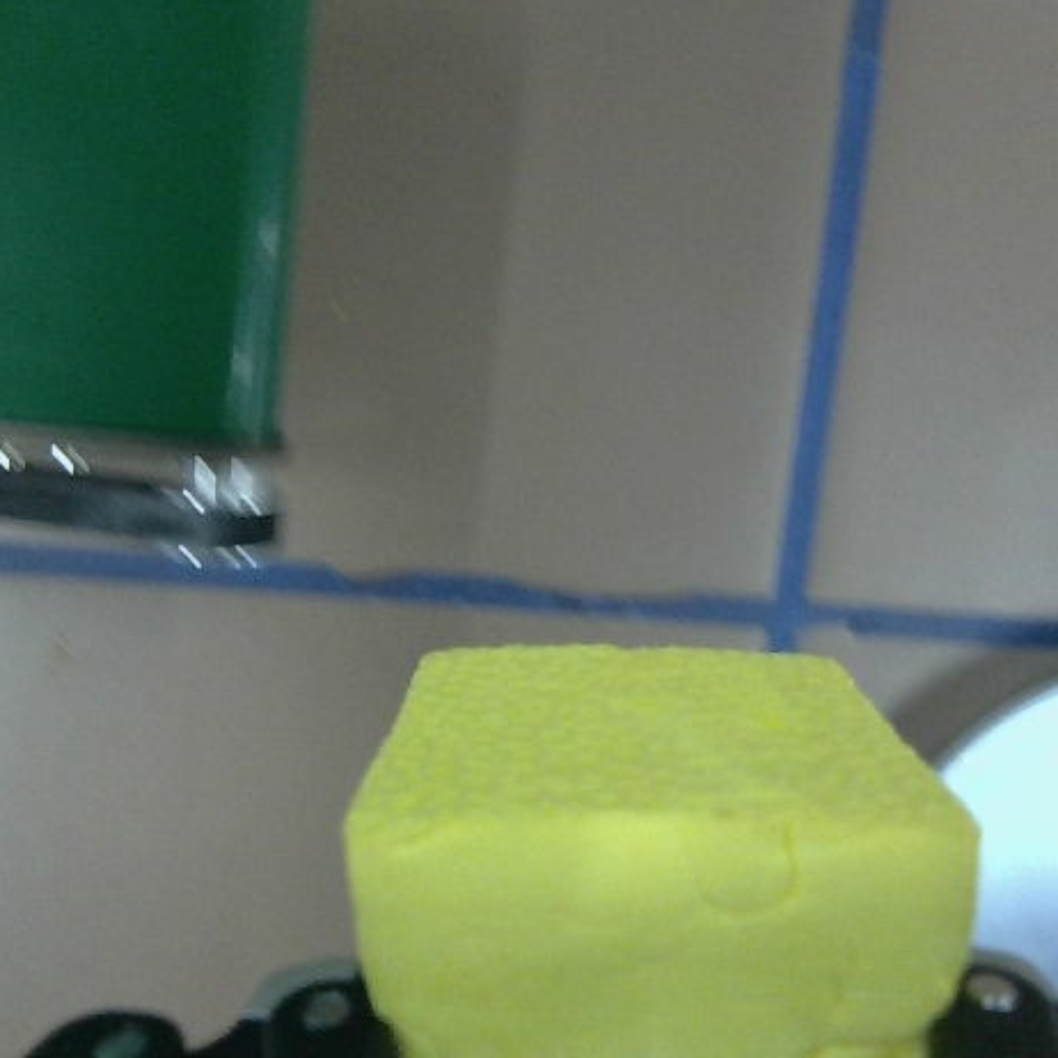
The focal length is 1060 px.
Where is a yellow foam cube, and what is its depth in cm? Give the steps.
Location: (624, 853)
Edges: (349, 851), (974, 851)
Size in pixels = 974 - 349 = 625 px
Physical size ≈ 6.1 cm
Depth = focal length · physical size / size in pixels = 1060 · 6.1 / 625 = 10.3 cm
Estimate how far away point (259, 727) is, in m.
0.317
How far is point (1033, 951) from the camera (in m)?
0.353
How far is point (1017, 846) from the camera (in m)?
0.343
